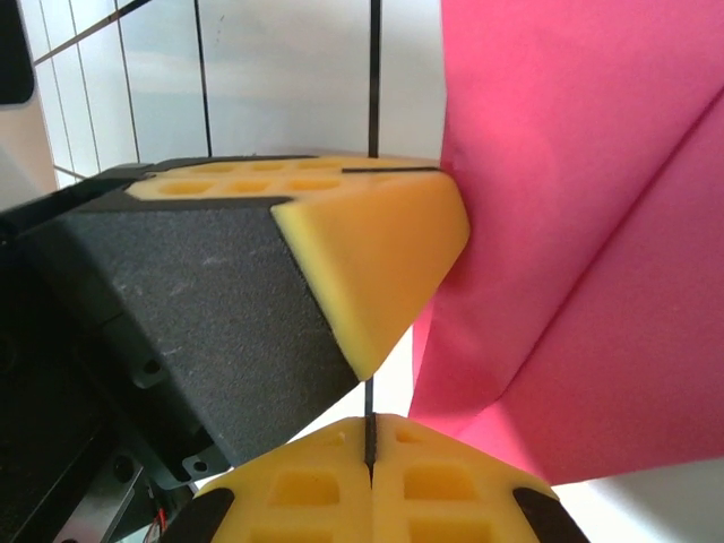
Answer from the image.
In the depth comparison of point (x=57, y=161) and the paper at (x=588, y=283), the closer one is the paper at (x=588, y=283).
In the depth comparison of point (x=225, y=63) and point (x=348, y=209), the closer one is point (x=348, y=209).
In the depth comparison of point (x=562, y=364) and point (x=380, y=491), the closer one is point (x=380, y=491).
